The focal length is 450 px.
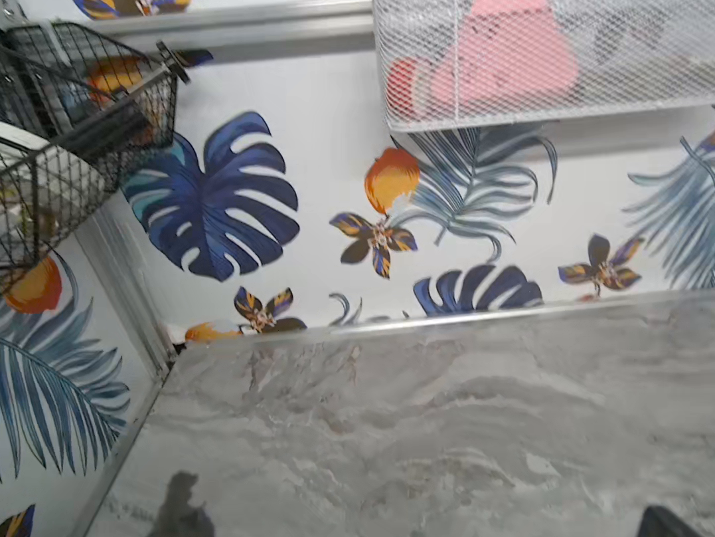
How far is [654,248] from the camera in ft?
1.958

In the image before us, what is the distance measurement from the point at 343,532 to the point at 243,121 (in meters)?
0.446

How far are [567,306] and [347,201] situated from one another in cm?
35.1

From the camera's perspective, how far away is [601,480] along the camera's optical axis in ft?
1.355

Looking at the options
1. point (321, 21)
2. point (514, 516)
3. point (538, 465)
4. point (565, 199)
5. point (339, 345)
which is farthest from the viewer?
point (339, 345)

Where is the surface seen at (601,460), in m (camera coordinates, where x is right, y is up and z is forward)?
(0.256, -0.188, 0.430)

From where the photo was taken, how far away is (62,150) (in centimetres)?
36.7

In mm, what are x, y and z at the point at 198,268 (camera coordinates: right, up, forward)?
(-220, 0, 685)

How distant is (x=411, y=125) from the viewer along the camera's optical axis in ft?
1.425

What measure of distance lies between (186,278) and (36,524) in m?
0.310

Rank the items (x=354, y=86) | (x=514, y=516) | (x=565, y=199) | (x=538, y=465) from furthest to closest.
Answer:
(x=565, y=199)
(x=354, y=86)
(x=538, y=465)
(x=514, y=516)

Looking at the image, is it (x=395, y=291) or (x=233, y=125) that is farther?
(x=395, y=291)

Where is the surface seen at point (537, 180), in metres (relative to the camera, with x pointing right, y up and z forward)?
(0.244, 0.111, 0.574)

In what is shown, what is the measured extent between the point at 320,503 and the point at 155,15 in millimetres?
499

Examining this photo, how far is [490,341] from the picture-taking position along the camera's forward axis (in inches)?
23.66

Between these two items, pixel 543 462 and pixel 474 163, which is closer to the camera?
pixel 543 462

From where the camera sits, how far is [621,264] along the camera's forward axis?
0.616 metres

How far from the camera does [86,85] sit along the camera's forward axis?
0.536m

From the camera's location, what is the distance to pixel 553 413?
1.596 ft

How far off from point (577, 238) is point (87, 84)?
62.2 centimetres

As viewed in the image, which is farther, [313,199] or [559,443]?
[313,199]

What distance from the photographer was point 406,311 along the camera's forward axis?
69.4cm

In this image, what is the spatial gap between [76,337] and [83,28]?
0.318 metres
